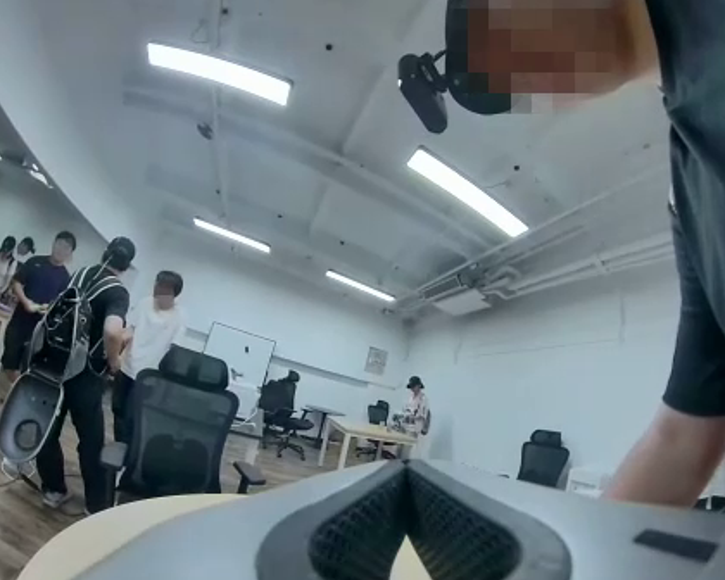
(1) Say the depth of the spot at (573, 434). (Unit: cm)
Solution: Its depth is about 196.1 cm.
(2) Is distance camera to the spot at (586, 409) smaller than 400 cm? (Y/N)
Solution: Y
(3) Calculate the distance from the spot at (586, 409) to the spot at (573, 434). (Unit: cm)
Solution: I get 30.3 cm.
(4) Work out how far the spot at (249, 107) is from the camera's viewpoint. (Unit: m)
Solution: I'd estimate 2.761 m.
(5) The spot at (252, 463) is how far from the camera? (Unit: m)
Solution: The camera is 1.439 m from the spot at (252, 463).
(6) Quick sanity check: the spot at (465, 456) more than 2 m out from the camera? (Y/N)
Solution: Y
